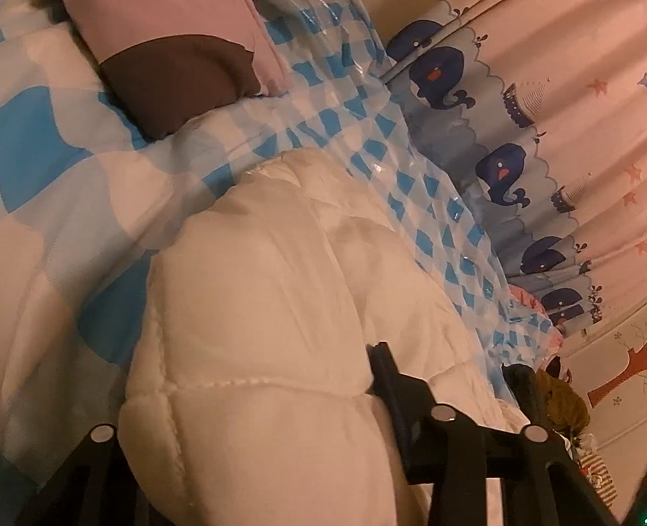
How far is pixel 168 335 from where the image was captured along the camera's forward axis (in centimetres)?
6.8

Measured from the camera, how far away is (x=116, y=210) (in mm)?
130

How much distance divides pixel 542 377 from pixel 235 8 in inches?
60.77

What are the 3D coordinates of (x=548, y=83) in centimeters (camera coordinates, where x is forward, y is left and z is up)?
(82.6, -81.7, 65.4)

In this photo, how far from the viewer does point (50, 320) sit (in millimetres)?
81

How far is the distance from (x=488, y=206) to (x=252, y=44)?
1054mm

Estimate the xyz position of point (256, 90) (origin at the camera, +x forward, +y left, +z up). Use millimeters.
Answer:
(318, 72, 190)

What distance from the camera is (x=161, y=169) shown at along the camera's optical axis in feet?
0.561

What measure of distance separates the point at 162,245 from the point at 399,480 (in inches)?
5.67

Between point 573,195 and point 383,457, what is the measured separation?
1370 millimetres

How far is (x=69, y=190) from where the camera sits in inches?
3.99

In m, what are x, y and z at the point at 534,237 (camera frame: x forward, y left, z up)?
(1.068, -0.822, 0.104)

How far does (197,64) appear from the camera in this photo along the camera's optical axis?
0.598 feet

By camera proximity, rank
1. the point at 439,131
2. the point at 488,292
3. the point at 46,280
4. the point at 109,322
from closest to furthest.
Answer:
the point at 46,280, the point at 109,322, the point at 488,292, the point at 439,131

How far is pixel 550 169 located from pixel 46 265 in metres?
1.326

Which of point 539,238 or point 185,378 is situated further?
point 539,238

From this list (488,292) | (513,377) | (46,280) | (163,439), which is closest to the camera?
(163,439)

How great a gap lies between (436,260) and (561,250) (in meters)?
0.872

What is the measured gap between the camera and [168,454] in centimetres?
5.2

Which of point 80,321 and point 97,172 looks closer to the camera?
point 80,321

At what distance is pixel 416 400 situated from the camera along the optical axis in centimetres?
8.7

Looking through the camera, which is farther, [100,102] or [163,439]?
[100,102]

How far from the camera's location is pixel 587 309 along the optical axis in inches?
48.50
